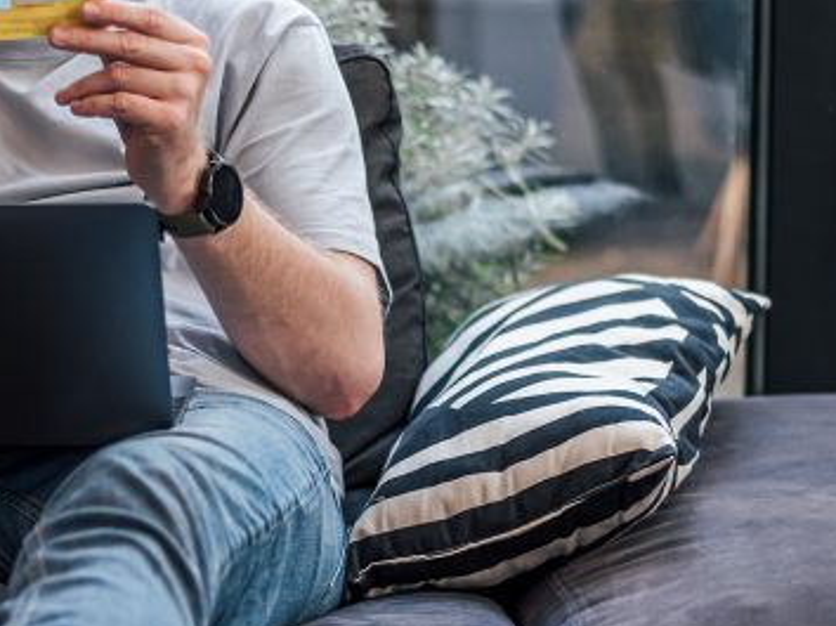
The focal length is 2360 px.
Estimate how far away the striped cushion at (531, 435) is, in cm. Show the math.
Edge pixels: (353, 590), (768, 303)
Actual span ≈ 41.8 cm
Span in pixels = √((768 − 353)² + (590 − 303)²) = 505 px
Depth = focal length × actual span ÷ span in pixels = 2360 × 41.8 ÷ 505 = 195.3 cm
